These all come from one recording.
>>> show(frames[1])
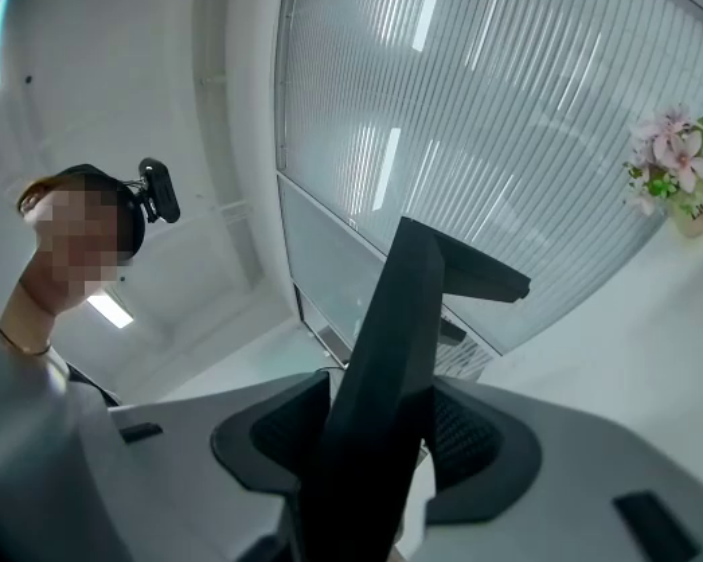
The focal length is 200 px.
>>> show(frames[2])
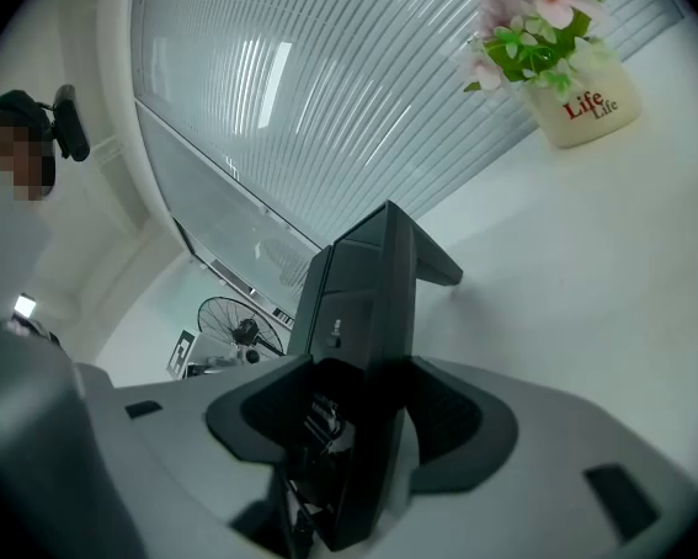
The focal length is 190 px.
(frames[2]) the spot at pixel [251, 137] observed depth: 422 mm
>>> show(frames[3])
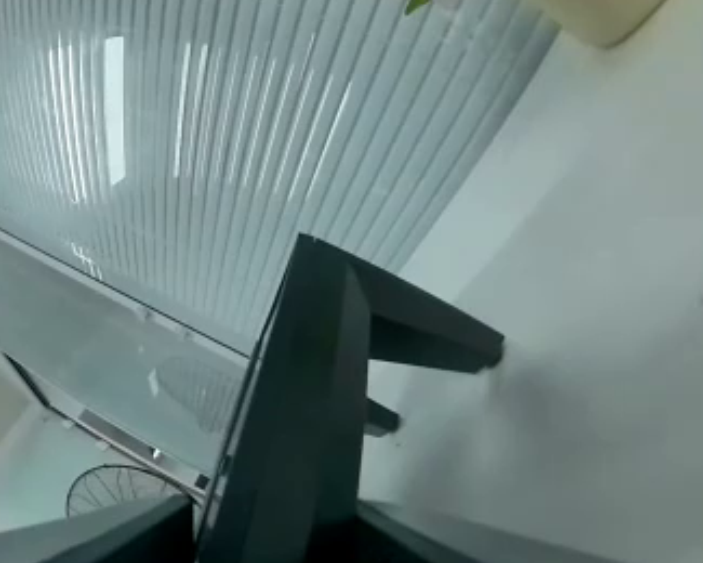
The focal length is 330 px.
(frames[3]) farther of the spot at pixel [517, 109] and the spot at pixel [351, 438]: the spot at pixel [517, 109]
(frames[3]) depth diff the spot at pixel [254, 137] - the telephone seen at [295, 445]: 290 mm
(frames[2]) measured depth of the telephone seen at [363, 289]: 97 mm
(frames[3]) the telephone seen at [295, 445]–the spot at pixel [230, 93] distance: 397 mm
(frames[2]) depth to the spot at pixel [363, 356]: 83 mm
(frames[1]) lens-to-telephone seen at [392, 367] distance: 96 mm
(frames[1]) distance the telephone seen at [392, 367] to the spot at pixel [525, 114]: 556 mm
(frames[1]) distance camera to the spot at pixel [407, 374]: 94 mm
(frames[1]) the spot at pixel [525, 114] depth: 267 mm
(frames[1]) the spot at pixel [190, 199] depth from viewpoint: 1746 mm
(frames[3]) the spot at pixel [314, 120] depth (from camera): 362 mm
